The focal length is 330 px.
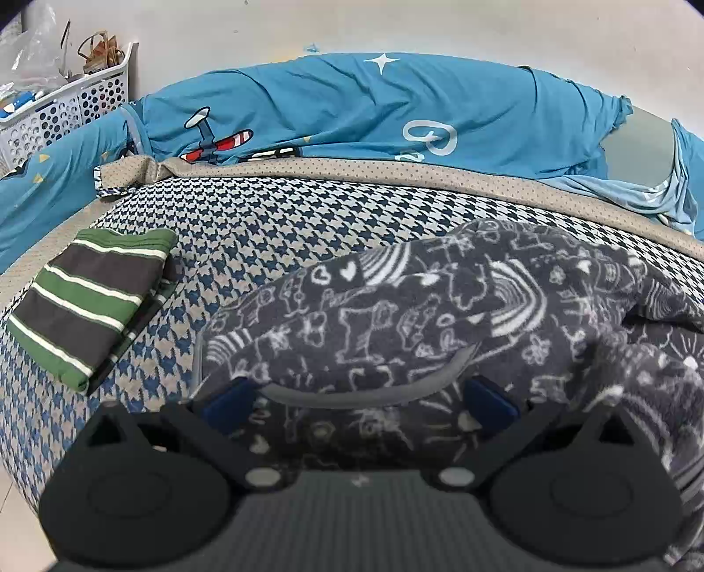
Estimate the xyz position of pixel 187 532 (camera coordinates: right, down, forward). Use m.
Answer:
(-0.030, 0.040, 0.041)

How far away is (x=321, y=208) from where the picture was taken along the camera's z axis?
0.37 m

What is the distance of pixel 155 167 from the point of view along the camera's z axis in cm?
50.2

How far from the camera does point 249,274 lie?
29.4 cm

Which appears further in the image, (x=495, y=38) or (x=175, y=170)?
(x=175, y=170)

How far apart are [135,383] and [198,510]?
0.686 feet

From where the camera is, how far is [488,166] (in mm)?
380

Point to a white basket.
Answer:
[66, 110]

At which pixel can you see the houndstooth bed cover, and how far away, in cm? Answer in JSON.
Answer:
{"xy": [273, 238], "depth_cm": 33.3}

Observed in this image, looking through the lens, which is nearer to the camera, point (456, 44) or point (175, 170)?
point (456, 44)

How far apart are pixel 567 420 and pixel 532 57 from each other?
0.52 meters

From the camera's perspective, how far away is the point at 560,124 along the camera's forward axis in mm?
319

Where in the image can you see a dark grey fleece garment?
[440, 308]

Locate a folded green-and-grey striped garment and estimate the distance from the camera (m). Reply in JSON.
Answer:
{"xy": [93, 295], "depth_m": 0.238}

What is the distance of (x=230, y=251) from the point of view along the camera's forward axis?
12.44 inches

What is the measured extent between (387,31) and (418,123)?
190 millimetres

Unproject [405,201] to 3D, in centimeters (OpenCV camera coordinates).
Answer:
(5.2, -11.9, 36.7)

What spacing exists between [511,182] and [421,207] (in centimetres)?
13.1

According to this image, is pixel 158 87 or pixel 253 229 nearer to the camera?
pixel 253 229

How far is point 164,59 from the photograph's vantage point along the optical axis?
48.2 cm

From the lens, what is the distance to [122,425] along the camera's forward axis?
0.07 m
